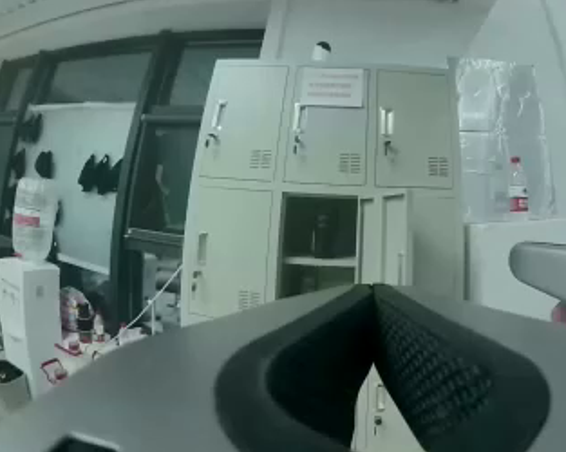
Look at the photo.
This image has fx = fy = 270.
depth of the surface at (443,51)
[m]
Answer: 1.179 m
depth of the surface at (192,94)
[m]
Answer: 1.981 m
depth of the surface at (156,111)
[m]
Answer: 1.989 m
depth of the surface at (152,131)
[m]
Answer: 2.051 m
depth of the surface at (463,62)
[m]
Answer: 0.807 m
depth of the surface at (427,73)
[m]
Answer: 0.791 m
